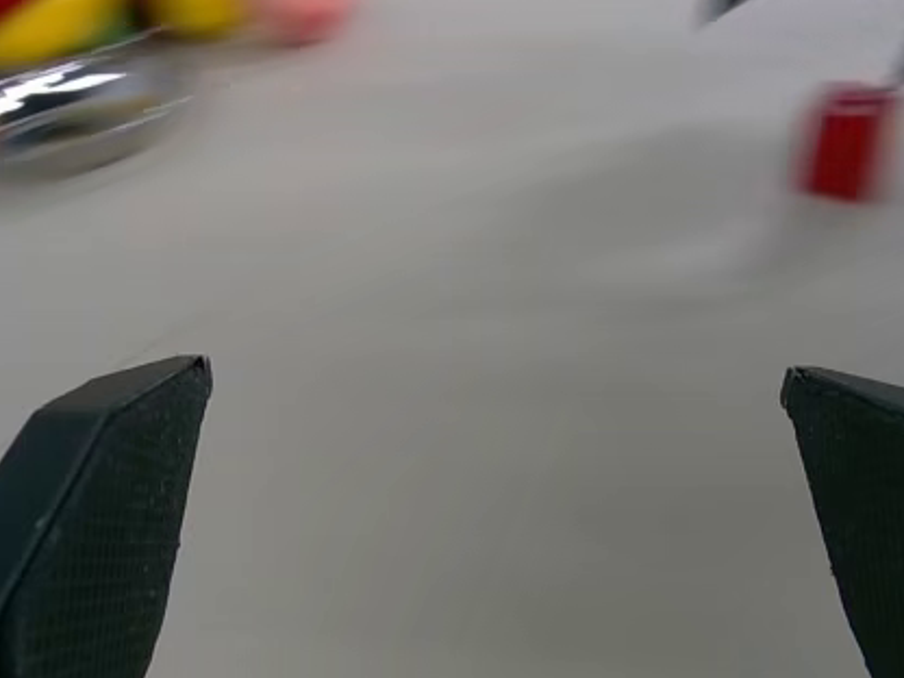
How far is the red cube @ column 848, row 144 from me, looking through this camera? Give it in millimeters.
349 millimeters
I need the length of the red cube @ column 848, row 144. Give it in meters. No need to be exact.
0.05 meters
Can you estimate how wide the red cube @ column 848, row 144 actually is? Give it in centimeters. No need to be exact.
3 centimeters
